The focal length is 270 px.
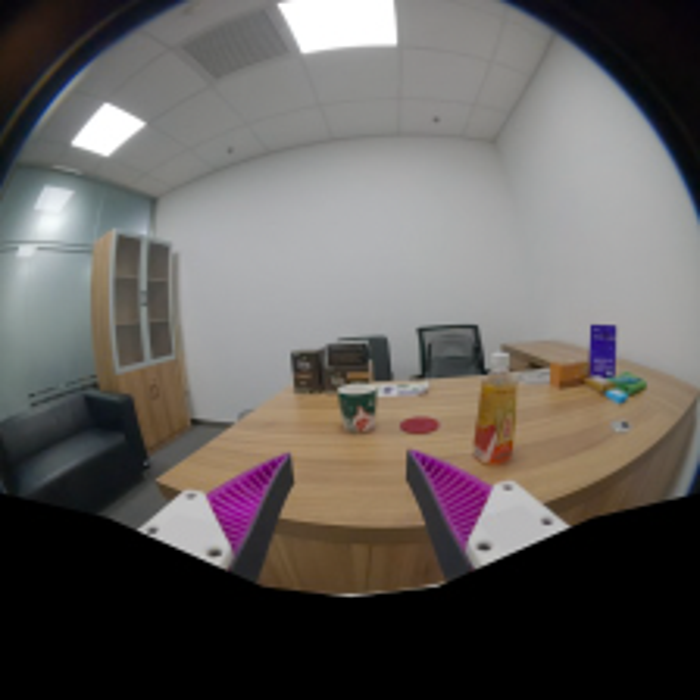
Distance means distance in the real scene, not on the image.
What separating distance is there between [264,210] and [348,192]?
0.724 metres

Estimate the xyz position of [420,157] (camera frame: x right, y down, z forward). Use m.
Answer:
(0.578, -1.608, 1.831)

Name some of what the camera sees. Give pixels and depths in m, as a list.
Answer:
- wooden cabinet (142, 339): 1.772 m
- long curved wooden conference table (376, 470): 0.428 m
- orange carton (567, 373): 0.659 m

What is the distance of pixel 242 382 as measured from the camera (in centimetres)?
222.6

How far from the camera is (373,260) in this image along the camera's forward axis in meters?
1.989

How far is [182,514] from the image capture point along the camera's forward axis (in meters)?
0.069

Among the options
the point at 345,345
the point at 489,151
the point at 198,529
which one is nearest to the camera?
the point at 198,529

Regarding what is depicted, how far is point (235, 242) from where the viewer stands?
2.070 metres

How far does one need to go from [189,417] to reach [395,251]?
2441 millimetres

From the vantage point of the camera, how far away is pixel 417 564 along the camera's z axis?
319 millimetres

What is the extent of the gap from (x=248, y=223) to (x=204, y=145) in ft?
2.882

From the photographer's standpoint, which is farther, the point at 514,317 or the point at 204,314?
the point at 204,314

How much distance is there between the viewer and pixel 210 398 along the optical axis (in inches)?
89.98

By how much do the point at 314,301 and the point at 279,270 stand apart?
0.387 metres

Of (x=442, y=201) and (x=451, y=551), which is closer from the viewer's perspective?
(x=451, y=551)

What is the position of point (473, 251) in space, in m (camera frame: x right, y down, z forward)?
(0.954, -0.760, 1.897)

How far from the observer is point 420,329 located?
5.869ft

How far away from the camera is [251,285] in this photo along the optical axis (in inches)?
82.97
